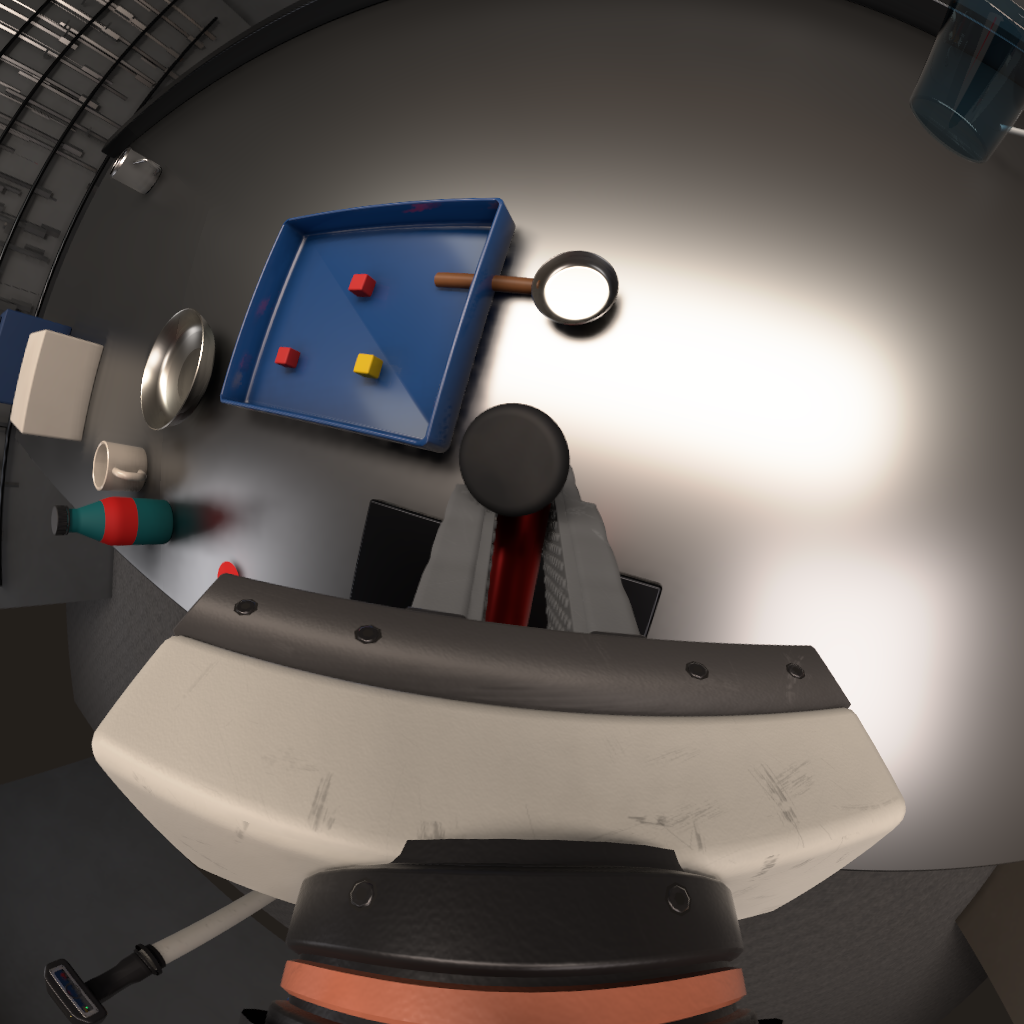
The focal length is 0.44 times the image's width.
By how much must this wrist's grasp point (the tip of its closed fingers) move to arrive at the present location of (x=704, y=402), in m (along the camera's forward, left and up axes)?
(0.091, -0.135, 0.064)

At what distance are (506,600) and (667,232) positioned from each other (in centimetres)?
32.5

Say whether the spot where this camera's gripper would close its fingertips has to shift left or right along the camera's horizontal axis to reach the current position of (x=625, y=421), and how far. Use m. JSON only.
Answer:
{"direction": "right", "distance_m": 0.078}

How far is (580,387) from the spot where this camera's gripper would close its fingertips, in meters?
0.15

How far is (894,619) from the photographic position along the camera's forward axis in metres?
0.25

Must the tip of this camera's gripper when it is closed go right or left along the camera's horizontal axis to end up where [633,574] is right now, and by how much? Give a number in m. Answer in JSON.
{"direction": "right", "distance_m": 0.082}

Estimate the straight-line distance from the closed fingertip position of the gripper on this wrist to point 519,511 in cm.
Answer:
7.1

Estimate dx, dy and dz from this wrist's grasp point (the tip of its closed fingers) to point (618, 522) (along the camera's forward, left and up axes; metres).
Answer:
(0.108, -0.072, -0.023)

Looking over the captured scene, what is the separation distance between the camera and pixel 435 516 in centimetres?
35.5

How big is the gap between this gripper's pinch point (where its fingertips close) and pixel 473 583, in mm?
106

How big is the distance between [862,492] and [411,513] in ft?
1.15

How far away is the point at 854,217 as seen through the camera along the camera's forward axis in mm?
254

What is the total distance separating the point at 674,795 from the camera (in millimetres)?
49

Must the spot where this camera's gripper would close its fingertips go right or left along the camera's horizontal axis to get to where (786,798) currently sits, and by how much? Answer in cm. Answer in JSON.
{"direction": "right", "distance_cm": 3.5}

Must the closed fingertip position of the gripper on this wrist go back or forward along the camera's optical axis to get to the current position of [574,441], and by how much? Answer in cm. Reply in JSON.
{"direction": "forward", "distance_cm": 11.8}

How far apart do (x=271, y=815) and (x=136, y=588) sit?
277.5cm

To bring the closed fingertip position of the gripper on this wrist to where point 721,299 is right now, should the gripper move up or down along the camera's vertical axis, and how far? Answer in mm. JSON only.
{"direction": "up", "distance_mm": 149}

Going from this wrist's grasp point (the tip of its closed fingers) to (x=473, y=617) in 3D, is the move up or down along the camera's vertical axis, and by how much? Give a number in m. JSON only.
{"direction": "down", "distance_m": 0.039}

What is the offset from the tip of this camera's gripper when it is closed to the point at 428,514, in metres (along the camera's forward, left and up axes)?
(0.148, 0.072, -0.017)

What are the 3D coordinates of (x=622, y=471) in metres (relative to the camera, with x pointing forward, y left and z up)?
(0.315, -0.080, 0.029)
